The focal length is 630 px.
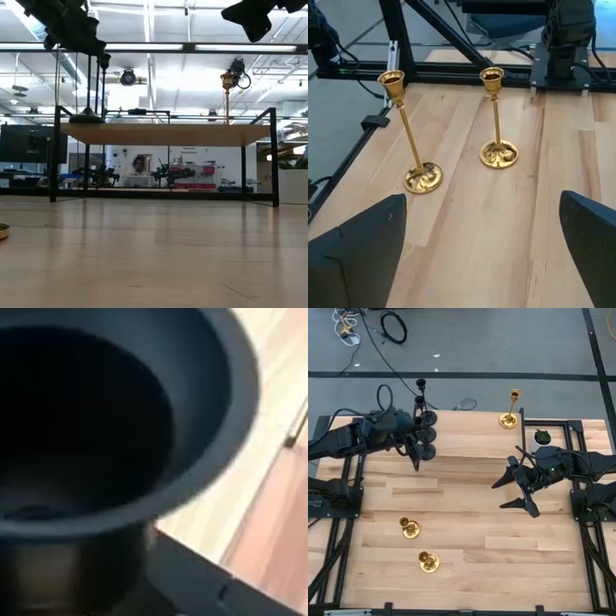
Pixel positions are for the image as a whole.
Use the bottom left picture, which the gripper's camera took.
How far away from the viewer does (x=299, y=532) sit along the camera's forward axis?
0.477 metres

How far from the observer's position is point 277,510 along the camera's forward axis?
48.6 centimetres

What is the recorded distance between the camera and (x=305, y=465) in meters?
0.517

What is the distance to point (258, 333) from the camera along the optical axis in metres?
0.379

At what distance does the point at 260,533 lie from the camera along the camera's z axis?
1.546ft

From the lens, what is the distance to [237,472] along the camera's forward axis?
0.311 metres

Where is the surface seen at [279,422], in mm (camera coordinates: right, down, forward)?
(60, -20, 335)

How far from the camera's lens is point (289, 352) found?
37.0 cm

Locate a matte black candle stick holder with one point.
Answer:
(35, 439)

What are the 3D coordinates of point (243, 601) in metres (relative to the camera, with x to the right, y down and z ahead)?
(0.009, 0.015, 0.075)

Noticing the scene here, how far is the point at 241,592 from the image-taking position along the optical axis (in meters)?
0.077
